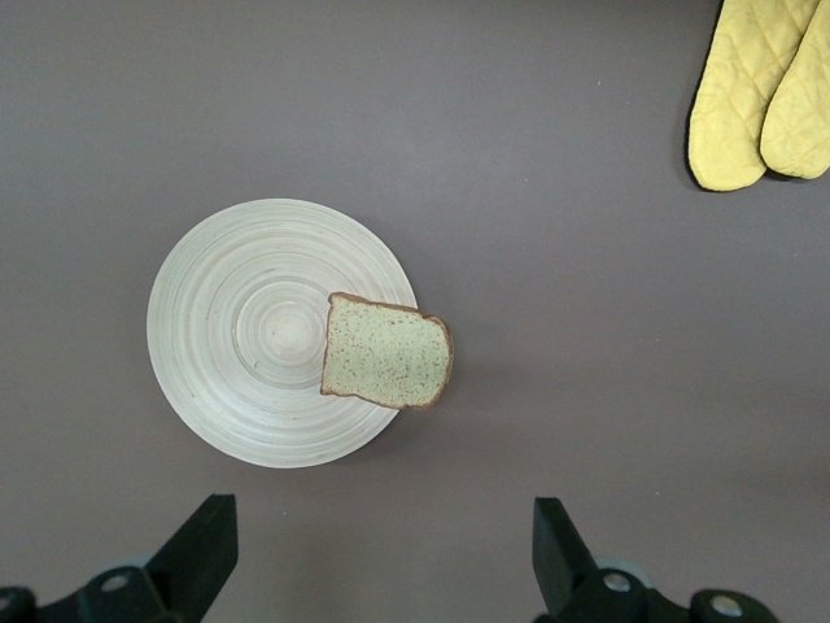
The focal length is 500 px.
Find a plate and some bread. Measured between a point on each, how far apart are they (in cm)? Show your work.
Plate: at (237, 310), depth ≈ 57.1 cm
Bread: at (387, 357), depth ≈ 54.0 cm
Offset across the image ≈ 17.9 cm
Depth offset = 57.1 − 54.0 = 3.1 cm
Straight-line distance = √(offset across the image² + depth offset²) = √(17.9² + 3.1²) = 18.2 cm
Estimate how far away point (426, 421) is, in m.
0.603
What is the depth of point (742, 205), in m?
0.567
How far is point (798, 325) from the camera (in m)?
0.586
